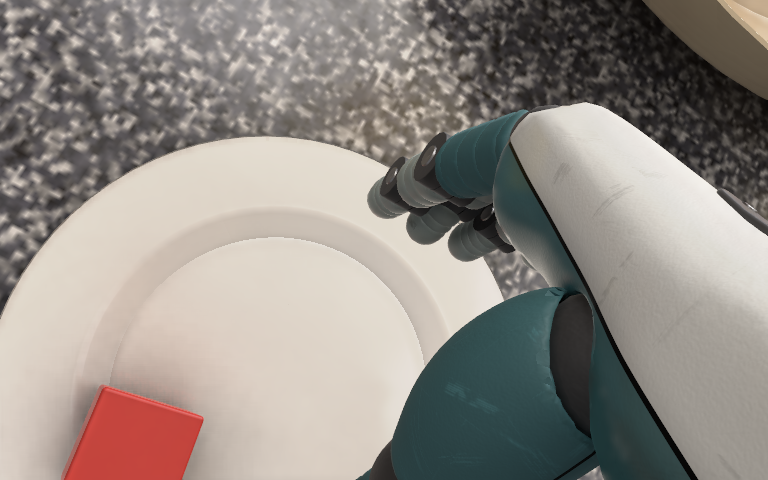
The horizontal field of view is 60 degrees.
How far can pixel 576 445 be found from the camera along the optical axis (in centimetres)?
9.6

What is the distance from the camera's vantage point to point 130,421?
31.0 centimetres

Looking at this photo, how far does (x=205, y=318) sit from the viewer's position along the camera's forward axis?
1.236ft

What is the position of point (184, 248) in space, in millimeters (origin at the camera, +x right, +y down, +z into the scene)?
(-113, 5, 373)

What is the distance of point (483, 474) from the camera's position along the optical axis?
4.06 inches

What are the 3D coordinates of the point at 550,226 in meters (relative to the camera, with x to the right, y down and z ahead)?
(0.028, -0.002, 0.112)

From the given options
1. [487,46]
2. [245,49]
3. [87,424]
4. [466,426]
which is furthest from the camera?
[487,46]

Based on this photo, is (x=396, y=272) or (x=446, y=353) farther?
(x=396, y=272)

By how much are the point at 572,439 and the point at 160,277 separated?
0.315 meters

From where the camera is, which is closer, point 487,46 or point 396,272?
point 396,272

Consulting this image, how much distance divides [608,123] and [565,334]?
0.048 metres

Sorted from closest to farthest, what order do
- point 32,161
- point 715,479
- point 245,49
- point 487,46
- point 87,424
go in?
point 715,479 < point 87,424 < point 32,161 < point 245,49 < point 487,46

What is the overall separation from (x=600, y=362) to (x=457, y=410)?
0.084ft

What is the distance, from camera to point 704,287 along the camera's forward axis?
0.265ft

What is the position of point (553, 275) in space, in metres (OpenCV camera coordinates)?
(0.028, 0.006, 0.109)

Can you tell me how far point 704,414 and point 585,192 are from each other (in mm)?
44

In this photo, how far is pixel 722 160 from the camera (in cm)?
49.5

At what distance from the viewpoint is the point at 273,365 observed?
15.12 inches

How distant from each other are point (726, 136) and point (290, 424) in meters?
0.382

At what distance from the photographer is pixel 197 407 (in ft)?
1.214

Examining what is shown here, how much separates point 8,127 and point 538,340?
36.2 centimetres

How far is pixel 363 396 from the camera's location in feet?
1.299

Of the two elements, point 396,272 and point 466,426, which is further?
point 396,272
